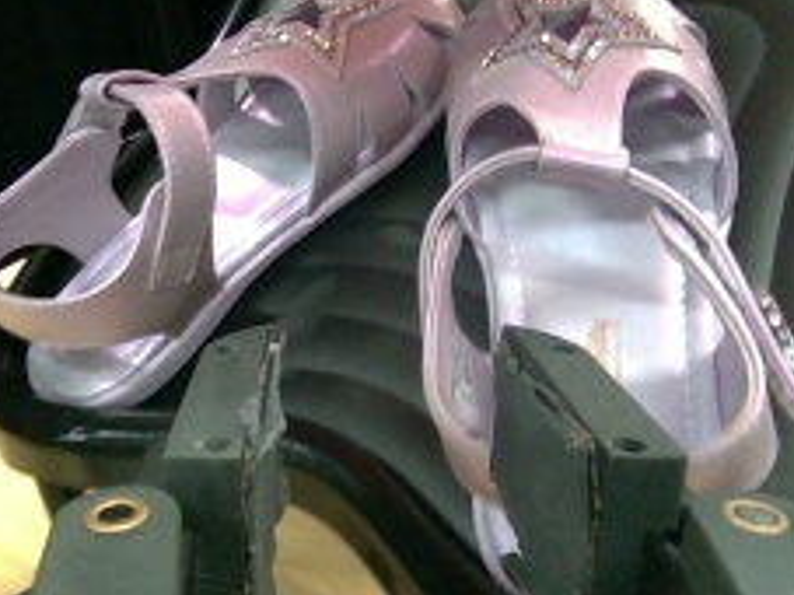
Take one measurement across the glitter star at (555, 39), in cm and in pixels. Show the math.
True span ≈ 3.5 cm
Edges: (491, 53), (641, 21)
Span in the image = √((641 - 491)² + (53 - 21)²) = 153 px
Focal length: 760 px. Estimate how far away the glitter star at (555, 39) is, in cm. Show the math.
Distance = focal length × true span / span in the image = 760 × 3.5 / 153 = 17.4 cm
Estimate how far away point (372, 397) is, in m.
0.20
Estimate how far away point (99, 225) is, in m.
0.24
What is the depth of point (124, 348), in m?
0.23
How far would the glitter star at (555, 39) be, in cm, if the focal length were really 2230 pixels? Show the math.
Distance = focal length × true span / span in the image = 2230 × 3.5 / 153 = 51.0 cm
